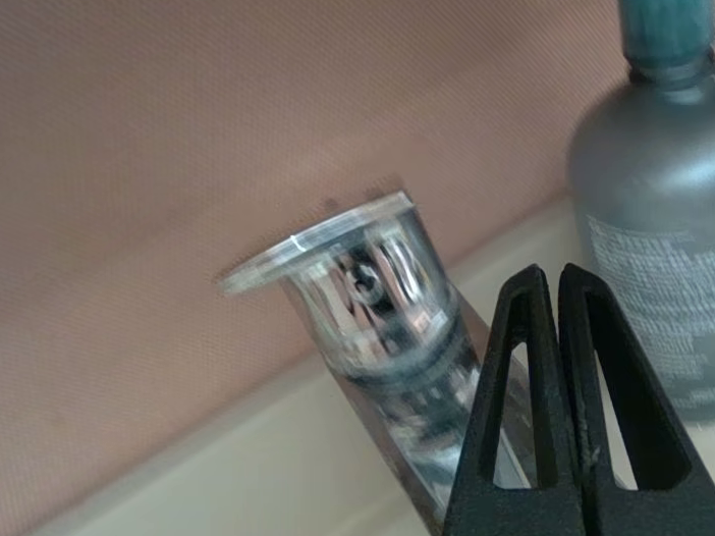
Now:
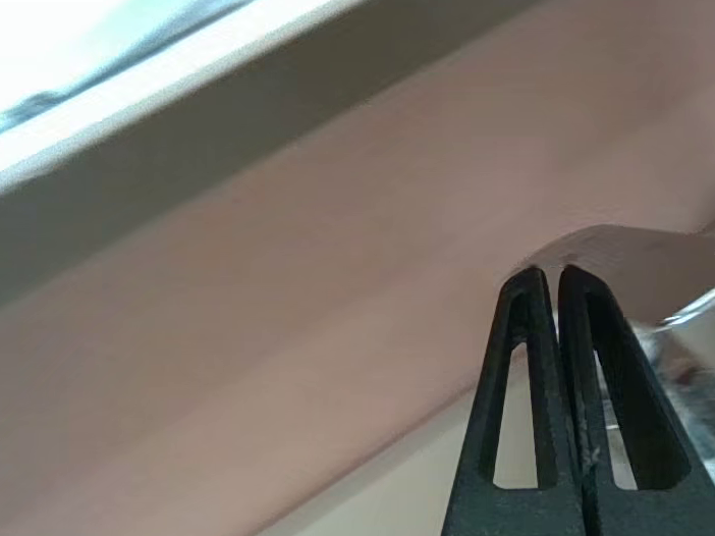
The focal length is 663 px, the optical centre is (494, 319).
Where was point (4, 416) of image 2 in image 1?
out of view
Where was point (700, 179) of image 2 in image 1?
[549, 138]
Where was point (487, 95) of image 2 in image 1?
[262, 14]
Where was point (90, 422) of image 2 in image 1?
out of view
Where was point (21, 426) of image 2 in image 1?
out of view
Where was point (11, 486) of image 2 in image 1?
out of view
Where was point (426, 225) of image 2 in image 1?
[197, 175]
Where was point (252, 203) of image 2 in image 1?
out of view
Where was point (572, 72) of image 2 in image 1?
out of view
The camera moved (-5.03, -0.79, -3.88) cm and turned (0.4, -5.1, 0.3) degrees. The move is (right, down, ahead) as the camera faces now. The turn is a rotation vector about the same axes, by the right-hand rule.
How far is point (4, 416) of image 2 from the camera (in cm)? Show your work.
In image 1: out of view, so can't triangulate
Depth: about 21.9 cm
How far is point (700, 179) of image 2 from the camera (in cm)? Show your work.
In image 1: (549, 138)
Lens distortion: small
With the camera's turn undone = (549, 138) rotated by (-0.4, 5.1, -0.3) degrees = (608, 140)
Disparity in x = 608 - 700 = -92 px
Pixels from centre = 608 - 494 = 114 px
Depth = (focal length * move right - pixels from centre * move ahead) / disparity = (663 * (-5.03) - 114 * (-3.88)) / (-92) = (-3334.89 - (-442.32)) / (-92) = -2892.57 / (-92) = 31.4 cm
